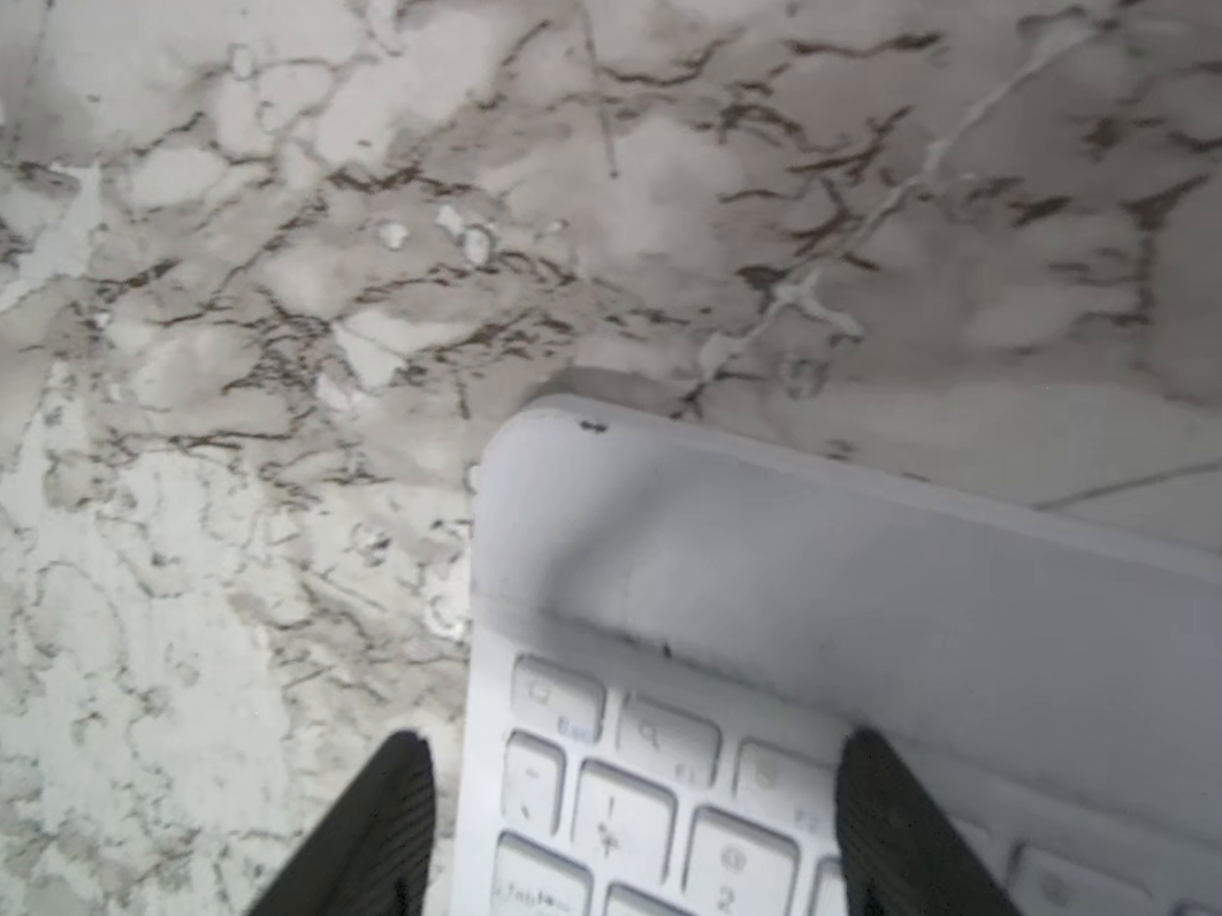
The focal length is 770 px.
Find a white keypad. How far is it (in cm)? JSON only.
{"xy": [736, 859], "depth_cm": 10.6}
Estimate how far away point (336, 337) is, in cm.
12.1
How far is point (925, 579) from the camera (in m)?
0.091
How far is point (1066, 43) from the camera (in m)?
0.081
